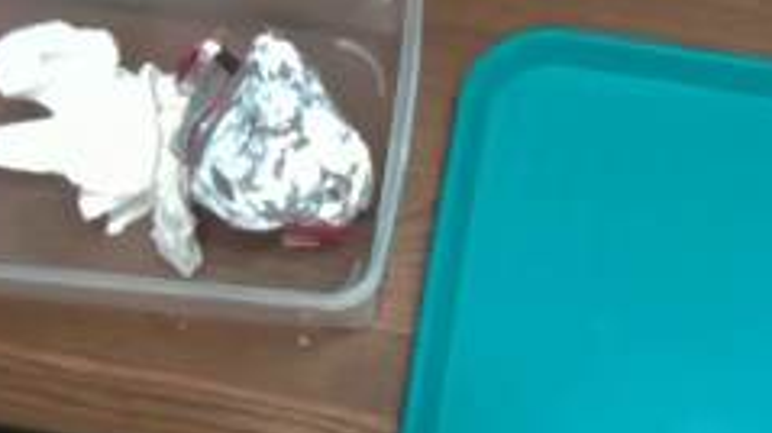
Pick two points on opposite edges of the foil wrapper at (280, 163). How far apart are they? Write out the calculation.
Physical size ~ 7.5 cm
Edges: (236, 228), (327, 98)
Apparent size = sqrt((327 - 236)**2 + (228 - 98)**2) = 159 px
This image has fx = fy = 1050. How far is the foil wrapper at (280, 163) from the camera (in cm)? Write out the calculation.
Distance from the camera = focal length * physical size / apparent size = 1050 * 7.5 / 159 = 49.5 cm
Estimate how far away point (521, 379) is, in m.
0.51
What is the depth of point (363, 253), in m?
0.53
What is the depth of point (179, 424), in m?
0.50
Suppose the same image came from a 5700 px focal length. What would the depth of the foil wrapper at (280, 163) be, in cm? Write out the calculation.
Distance from the camera = focal length * physical size / apparent size = 5700 * 7.5 / 159 = 268.9 cm
